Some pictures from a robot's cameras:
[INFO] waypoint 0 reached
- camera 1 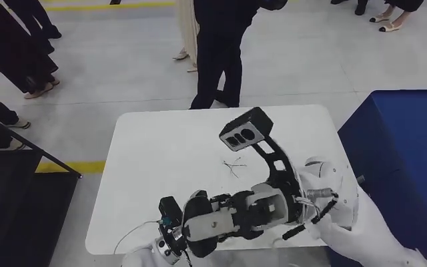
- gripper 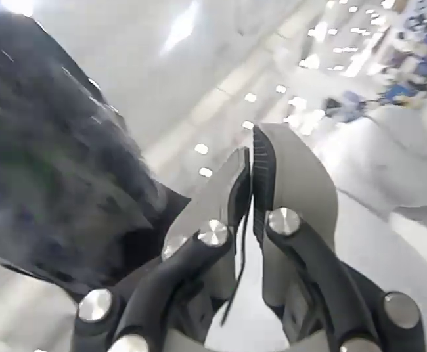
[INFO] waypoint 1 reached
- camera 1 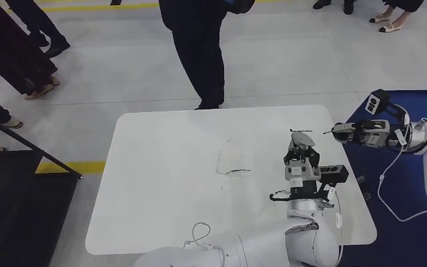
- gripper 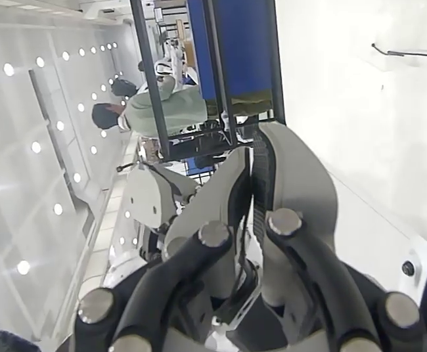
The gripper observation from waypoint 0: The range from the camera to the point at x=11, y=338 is 344.8 centimetres.
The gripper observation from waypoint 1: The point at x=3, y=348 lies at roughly 54.5 centimetres from the camera.
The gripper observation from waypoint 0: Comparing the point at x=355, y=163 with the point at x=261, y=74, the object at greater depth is the point at x=261, y=74.
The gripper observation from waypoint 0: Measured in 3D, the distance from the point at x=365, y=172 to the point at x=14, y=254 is 31.8 centimetres.
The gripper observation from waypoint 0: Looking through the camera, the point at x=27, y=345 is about 342.8 centimetres away.
